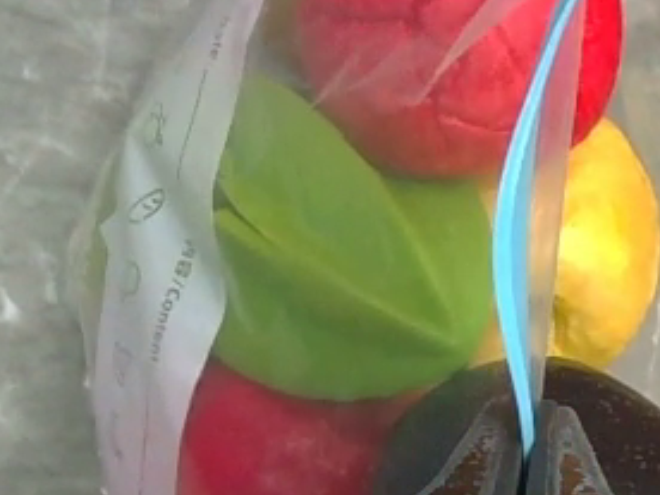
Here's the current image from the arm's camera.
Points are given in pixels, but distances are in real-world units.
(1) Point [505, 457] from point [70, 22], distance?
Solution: Roughly 0.256 m in a straight line.
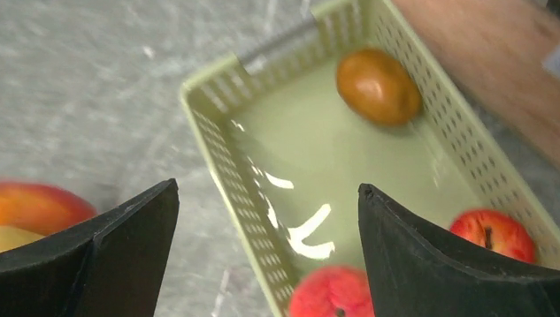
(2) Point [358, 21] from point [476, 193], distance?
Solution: Roughly 0.196 m in a straight line.
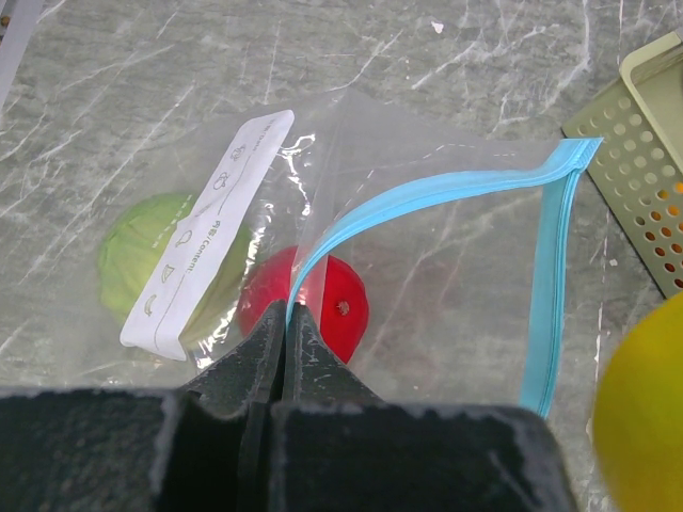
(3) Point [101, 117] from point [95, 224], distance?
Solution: Roughly 0.085 m in a straight line.
